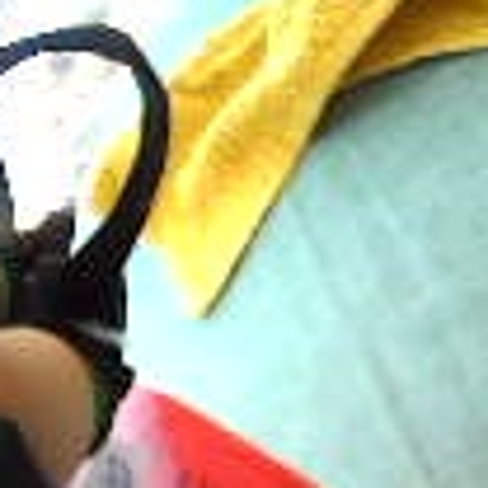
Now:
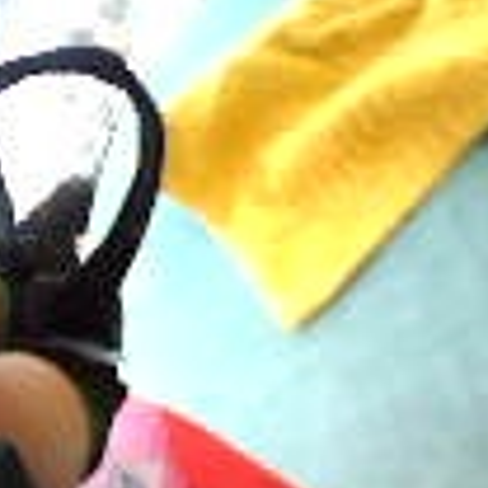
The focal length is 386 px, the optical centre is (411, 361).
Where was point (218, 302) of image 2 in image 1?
[159, 305]
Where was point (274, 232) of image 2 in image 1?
[185, 242]
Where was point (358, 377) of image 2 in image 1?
[241, 350]
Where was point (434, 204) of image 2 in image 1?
[282, 200]
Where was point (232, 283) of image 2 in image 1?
[166, 288]
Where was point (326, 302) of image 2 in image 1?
[220, 293]
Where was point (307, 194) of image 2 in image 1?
[202, 208]
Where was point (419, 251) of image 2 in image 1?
[274, 240]
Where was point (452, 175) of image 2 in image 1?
[294, 174]
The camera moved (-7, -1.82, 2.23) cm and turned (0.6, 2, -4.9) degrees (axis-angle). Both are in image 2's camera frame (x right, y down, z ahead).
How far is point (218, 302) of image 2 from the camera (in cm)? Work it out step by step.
Match in image 1: (159, 305)
Lens distortion: too large to triangulate
Depth by eye ≈ 20.6 cm
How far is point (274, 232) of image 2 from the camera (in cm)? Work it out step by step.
Match in image 1: (185, 242)
Lens distortion: too large to triangulate
Depth by eye ≈ 17.7 cm
